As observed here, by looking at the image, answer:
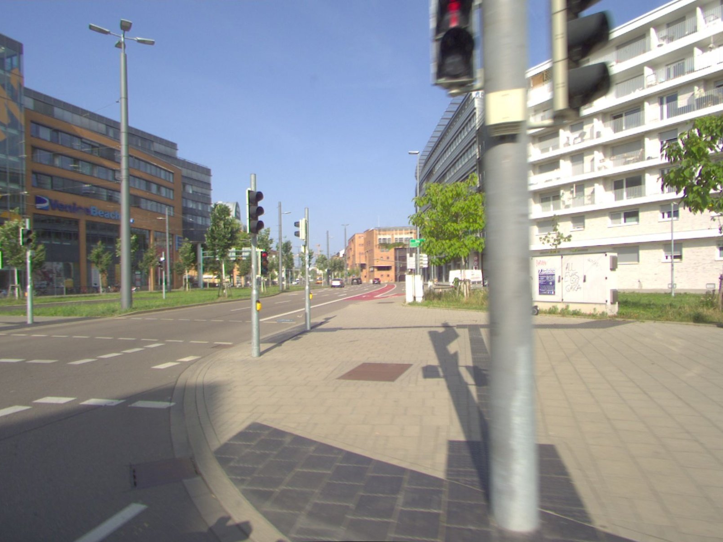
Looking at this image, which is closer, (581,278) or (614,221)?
(581,278)

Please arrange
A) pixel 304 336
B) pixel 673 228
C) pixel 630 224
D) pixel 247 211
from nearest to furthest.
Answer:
pixel 247 211 → pixel 304 336 → pixel 673 228 → pixel 630 224

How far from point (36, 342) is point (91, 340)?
1.15 meters

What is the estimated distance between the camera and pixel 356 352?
28.4ft

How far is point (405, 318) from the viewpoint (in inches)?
582

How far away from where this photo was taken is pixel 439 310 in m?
16.9

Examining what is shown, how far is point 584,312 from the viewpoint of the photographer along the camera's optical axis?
13.7 metres

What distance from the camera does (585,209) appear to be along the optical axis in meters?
40.2

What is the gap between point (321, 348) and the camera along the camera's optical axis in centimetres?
923

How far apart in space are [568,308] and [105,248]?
190 feet

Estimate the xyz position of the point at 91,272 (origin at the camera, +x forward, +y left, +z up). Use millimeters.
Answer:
(65759, 40439, -250)

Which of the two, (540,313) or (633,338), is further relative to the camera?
(633,338)

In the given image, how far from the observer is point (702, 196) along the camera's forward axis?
464 inches

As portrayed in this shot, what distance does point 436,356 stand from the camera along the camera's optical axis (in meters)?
7.96

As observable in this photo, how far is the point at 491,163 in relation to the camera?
2.67 m

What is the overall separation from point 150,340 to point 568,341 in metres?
9.80

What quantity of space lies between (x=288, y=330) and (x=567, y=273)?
8.82 metres

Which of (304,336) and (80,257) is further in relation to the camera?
(80,257)

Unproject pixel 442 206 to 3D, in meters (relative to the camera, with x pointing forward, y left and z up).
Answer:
(19.18, -3.48, 2.65)

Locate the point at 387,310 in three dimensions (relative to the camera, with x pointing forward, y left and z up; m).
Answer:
(18.24, -1.04, -1.59)

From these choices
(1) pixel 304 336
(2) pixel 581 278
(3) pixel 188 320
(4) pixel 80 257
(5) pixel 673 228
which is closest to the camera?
(1) pixel 304 336

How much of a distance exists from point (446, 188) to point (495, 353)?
1319cm

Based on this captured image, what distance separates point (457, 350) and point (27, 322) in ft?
47.5
